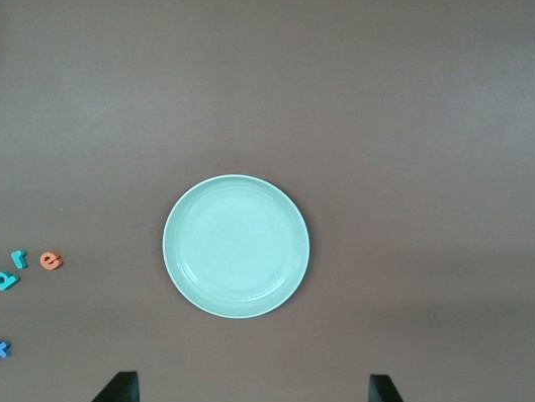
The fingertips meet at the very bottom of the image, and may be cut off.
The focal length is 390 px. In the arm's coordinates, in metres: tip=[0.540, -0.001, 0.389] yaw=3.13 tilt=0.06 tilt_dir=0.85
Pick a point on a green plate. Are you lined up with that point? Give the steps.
Green plate: pixel (235, 241)
Where the gripper would land: (283, 240)
Gap right in the picture ≈ -0.067 m
Gap up in the picture ≈ -0.002 m
Picture right, in the arm's axes = (cos(yaw), sin(yaw)) = (cos(3.13), sin(3.13)) = (-1.000, 0.012)
Picture up, in the arm's axes = (-sin(yaw), cos(yaw)) = (-0.012, -1.000)
Move = gap right × picture right + gap up × picture up = -0.067 × (-1.000, 0.012) + (-0.002) × (-0.012, -1.000) = (0.067, 0.001) m
Target = tip + move = (0.540, -0.001) + (0.067, 0.001) = (0.607, 0.000) m
Distance to move = √(0.067² + 0.001²) = 0.067 m
Lined up (within 0.02 m)? 0.067 ≥ 0.02, so no
